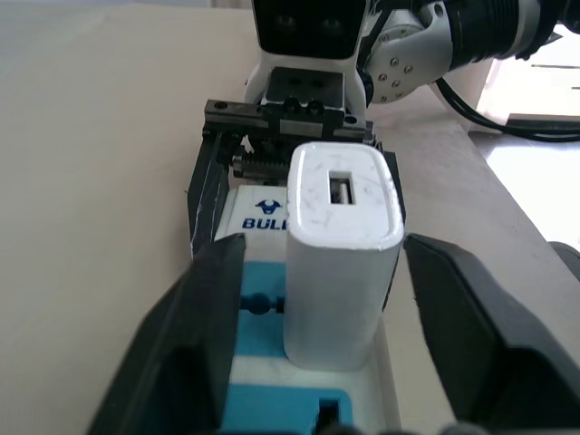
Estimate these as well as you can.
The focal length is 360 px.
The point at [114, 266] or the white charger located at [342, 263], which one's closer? the white charger located at [342, 263]
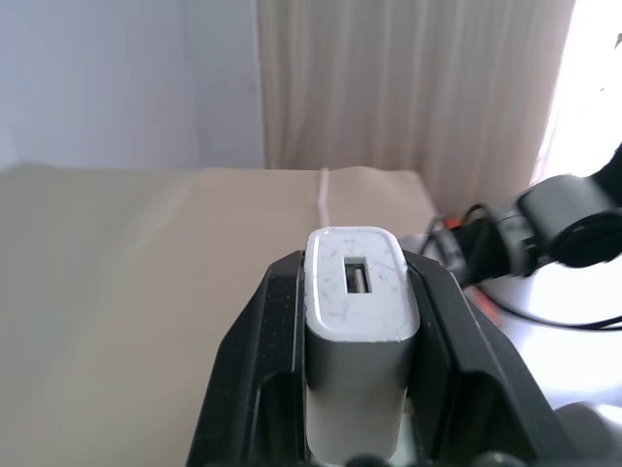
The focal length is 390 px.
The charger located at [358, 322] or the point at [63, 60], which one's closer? the charger located at [358, 322]
